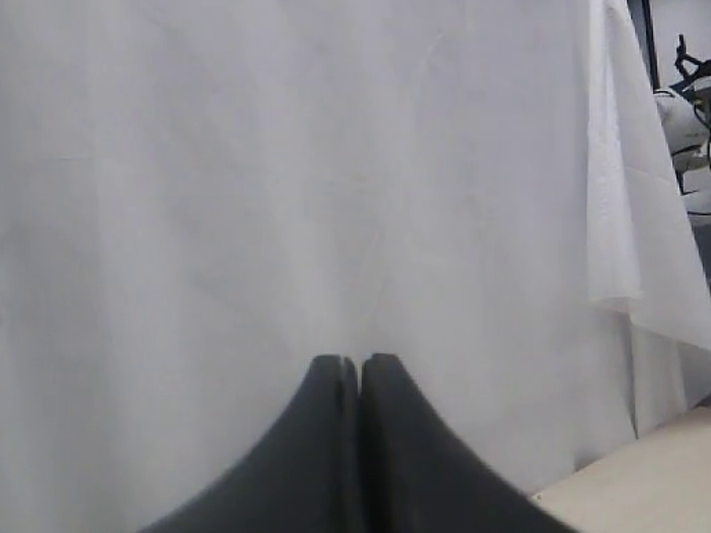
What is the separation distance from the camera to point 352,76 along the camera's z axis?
85.3cm

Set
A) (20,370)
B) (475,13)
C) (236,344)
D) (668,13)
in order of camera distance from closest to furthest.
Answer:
(20,370) < (236,344) < (475,13) < (668,13)

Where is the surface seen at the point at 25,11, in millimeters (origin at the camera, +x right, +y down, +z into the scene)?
(-316, -244, 656)

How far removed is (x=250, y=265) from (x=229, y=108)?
0.179m

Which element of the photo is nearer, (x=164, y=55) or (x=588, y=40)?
(x=164, y=55)

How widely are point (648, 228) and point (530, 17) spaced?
39.5cm

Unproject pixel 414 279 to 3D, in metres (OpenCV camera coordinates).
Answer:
(0.079, 0.017, 0.905)

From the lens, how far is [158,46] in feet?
2.375

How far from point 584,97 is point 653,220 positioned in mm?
233

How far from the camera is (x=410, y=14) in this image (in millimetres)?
903

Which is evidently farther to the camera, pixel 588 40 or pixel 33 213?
pixel 588 40

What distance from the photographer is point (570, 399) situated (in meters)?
1.066

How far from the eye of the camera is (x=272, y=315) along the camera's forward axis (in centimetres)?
79.0

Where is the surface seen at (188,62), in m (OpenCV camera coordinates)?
(-0.182, -0.222, 0.741)

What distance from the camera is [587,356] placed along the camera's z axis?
1.091 meters

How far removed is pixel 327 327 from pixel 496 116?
1.340 feet

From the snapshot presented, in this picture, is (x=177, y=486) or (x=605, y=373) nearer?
(x=177, y=486)

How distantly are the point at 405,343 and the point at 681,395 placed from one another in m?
0.631

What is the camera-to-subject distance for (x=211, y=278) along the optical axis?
751 mm

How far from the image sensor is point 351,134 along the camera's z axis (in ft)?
2.792

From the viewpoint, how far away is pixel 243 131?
30.45 inches

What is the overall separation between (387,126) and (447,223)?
16.0 cm

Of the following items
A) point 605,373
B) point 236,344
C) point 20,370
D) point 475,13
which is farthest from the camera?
point 605,373
